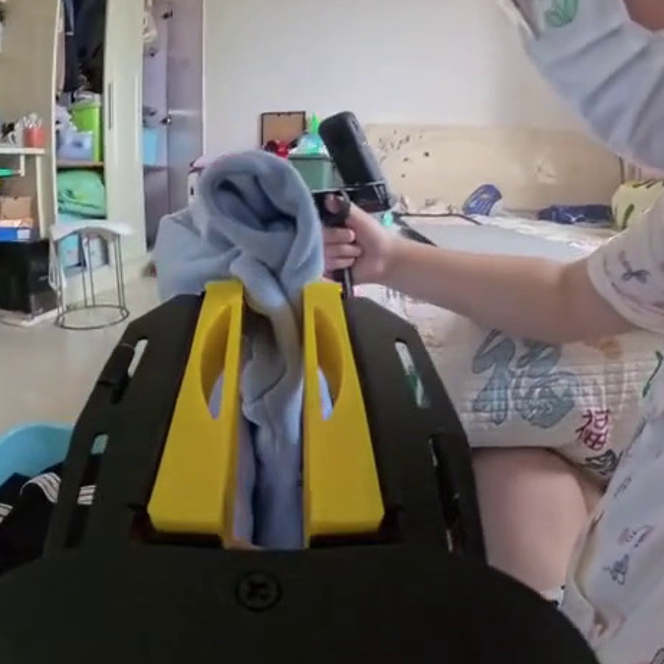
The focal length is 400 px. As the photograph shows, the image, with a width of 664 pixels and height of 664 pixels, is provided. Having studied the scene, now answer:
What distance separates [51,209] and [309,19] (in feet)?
10.619

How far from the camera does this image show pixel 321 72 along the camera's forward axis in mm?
3603

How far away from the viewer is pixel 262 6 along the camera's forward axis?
3.359 metres

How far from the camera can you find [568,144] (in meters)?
3.564

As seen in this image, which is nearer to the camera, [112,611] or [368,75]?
[112,611]

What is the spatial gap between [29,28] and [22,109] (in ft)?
2.390

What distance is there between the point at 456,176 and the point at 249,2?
2941mm

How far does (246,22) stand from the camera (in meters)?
3.443

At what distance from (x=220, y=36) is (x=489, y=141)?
3121mm

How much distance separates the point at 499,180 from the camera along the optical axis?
148.51 inches

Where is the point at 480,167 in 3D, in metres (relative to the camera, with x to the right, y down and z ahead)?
(1.558, -1.607, 3.750)

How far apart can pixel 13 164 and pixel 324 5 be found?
3.468 m

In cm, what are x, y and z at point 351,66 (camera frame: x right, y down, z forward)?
(28.0, -267.4, 354.7)

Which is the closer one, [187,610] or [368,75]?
[187,610]

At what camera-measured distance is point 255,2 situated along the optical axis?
10.964 feet

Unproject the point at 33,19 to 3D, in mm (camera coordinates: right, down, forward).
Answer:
(-2372, -2503, 1998)

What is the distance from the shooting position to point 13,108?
90.69 inches

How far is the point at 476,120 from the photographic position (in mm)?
3614

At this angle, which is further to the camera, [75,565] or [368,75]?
[368,75]

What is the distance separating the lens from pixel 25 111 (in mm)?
2325

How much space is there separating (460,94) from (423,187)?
1.054 m
